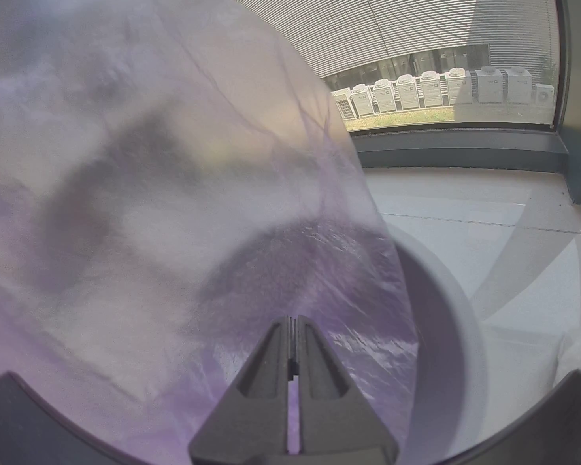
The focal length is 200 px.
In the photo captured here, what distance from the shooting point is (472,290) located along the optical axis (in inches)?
9.50

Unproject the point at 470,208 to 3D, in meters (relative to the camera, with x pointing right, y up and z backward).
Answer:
(0.333, 0.038, -0.299)

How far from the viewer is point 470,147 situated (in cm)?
29.6

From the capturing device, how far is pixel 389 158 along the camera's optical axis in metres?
0.424

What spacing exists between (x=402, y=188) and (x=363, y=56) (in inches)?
11.98

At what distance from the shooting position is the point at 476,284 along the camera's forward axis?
0.792 feet

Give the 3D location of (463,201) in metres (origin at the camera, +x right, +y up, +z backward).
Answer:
(0.329, 0.053, -0.312)

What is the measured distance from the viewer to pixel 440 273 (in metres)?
0.283

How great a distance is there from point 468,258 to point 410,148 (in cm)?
25.4

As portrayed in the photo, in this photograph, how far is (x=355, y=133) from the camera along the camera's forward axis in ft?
1.655

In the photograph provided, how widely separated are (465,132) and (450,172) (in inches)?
3.83

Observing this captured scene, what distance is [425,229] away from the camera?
1.096ft

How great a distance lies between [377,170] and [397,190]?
8.8cm

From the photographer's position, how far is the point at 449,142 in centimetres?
33.0

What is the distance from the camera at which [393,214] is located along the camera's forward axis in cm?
38.7

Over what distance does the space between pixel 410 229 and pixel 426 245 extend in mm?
46

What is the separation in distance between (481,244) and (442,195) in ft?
0.416

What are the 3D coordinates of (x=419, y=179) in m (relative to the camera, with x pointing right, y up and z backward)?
(0.281, 0.112, -0.392)
